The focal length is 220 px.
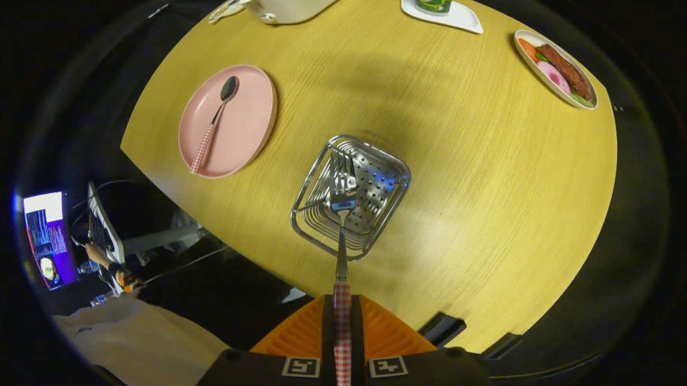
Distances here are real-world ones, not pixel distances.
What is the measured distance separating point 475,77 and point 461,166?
0.518ft

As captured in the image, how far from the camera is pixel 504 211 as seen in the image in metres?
0.230

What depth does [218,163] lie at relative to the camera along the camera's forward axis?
0.312 meters

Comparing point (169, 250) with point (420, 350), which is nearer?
point (420, 350)

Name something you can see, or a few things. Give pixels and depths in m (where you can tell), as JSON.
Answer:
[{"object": "fork", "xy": [343, 231]}, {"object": "matching spoon", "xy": [213, 121], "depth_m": 0.301}, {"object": "pink plate", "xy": [245, 136], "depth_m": 0.300}, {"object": "wire cutlery holder", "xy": [377, 183]}]

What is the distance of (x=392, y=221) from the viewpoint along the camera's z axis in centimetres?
25.7

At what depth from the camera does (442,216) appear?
24.6cm

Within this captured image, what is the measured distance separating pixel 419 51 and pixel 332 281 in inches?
15.72

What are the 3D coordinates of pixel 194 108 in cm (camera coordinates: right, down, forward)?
(-26.1, -18.0, 30.5)

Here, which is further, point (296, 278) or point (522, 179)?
point (296, 278)

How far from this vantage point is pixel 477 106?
9.20 inches

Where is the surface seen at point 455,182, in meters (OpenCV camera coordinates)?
(0.133, -0.017, 0.243)

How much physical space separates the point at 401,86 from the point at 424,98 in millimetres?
35

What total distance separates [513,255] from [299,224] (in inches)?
11.88

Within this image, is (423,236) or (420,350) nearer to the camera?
(420,350)

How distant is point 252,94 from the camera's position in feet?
0.959

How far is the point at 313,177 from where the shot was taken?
28.1 cm

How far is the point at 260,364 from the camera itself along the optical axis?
0.054 m
